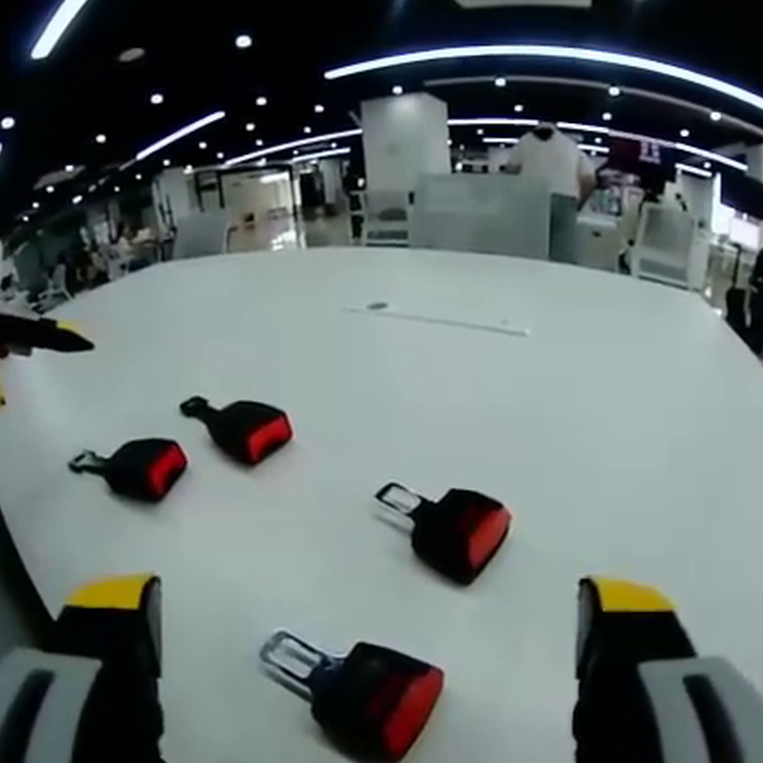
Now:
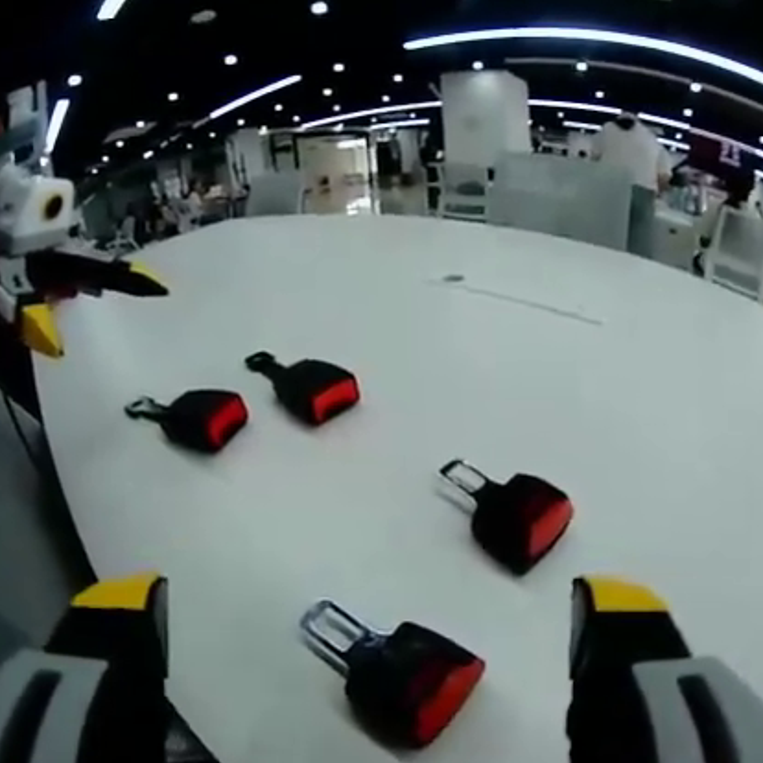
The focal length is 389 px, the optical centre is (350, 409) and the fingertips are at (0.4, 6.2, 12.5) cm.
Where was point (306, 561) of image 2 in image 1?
[256, 595]
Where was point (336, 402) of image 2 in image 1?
[270, 441]
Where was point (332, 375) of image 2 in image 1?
[265, 414]
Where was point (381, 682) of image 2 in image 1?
[345, 702]
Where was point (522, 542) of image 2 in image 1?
[463, 554]
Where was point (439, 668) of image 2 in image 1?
[399, 682]
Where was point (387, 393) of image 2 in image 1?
[318, 426]
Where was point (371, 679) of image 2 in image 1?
[335, 700]
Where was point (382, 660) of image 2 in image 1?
[343, 681]
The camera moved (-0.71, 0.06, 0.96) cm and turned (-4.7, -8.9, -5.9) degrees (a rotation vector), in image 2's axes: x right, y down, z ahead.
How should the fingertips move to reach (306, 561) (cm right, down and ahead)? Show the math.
Same point in image 1: (256, 595)
Lens distortion: too large to triangulate
Depth ≈ 21.5 cm
Right of the camera ≈ -2.6 cm
Down from the camera ≈ 8.9 cm
From the fingertips = (right, down, depth) − fingertips = (-2.6, 8.9, 21.5) − (0.4, 6.2, 12.5) = (-3.0, 2.7, 9.0) cm
Is that point where the fingertips would close? no
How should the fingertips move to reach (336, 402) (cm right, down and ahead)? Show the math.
Same point in image 1: (270, 441)
Lens distortion: small
With the camera's turn undone = (270, 441) rotated by (4.7, 8.9, 5.9) degrees = (330, 404)
Shift in x = 330 − 336 = -6 px, too small to triangulate
Depth ≈ 31.6 cm
Right of the camera = (x − centre x) × depth / focal length = (336 − 350) × 31.6 / 389 = -1.1 cm
Down from the camera = (y − centre y) × depth / focal length = (402 − 409) × 31.6 / 389 = -0.6 cm
From the fingertips = (right, down, depth) − fingertips = (-1.1, -0.6, 31.6) − (0.4, 6.2, 12.5) = (-1.5, -6.8, 19.1) cm
Is that point where the fingertips would close? no
